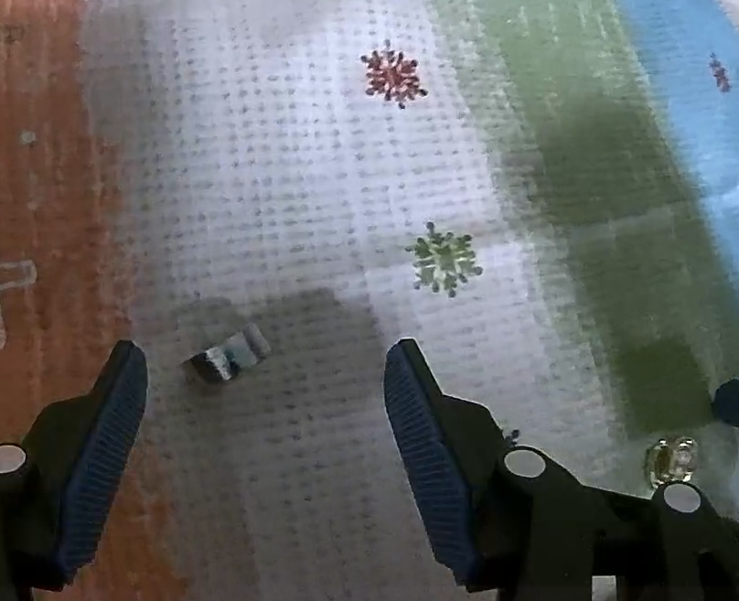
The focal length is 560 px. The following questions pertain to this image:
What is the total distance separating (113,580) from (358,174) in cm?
12.4

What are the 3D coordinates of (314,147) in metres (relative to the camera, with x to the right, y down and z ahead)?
(-0.015, -0.042, 0.150)

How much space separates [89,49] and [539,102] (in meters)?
0.148

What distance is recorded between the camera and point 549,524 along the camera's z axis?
73 millimetres

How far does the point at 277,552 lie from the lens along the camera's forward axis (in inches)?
5.04

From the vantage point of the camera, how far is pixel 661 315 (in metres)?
0.184

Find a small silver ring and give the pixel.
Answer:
[225,354]

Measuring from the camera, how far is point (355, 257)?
5.86 inches

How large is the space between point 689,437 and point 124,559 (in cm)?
18.5

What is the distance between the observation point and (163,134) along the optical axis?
0.136 metres

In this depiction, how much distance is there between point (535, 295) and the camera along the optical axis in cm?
16.7

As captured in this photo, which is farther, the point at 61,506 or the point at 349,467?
the point at 349,467

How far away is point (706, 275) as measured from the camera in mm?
198

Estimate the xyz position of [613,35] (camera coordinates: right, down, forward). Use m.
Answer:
(0.110, -0.107, 0.207)

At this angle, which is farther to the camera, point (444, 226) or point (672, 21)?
point (672, 21)

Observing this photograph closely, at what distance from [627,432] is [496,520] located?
11.4 centimetres

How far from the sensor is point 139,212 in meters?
0.131

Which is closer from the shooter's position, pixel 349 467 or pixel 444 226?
pixel 349 467
